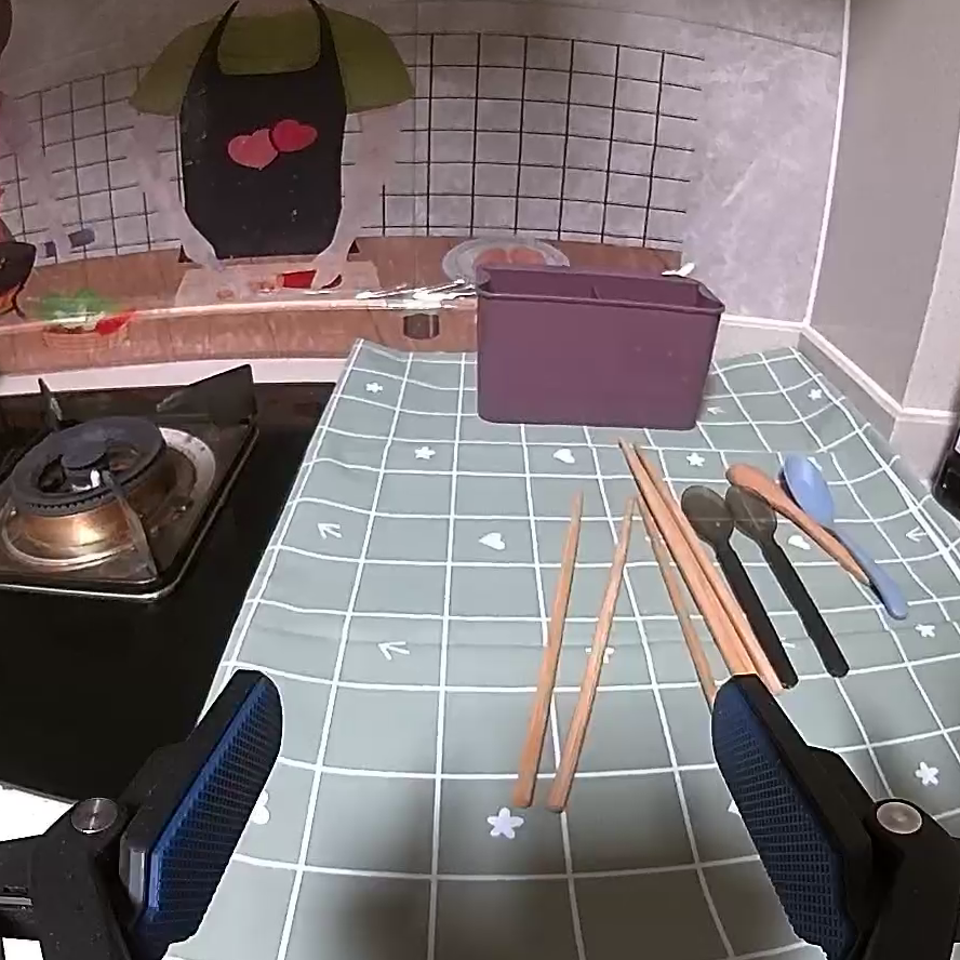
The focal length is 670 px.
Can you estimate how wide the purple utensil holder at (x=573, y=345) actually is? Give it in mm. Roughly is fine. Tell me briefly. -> Around 180mm, I'd say.
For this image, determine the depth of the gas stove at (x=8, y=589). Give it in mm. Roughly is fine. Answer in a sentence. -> The camera is 320mm from the gas stove at (x=8, y=589).
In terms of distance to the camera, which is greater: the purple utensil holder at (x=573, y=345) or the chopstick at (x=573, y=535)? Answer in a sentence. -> I think the purple utensil holder.
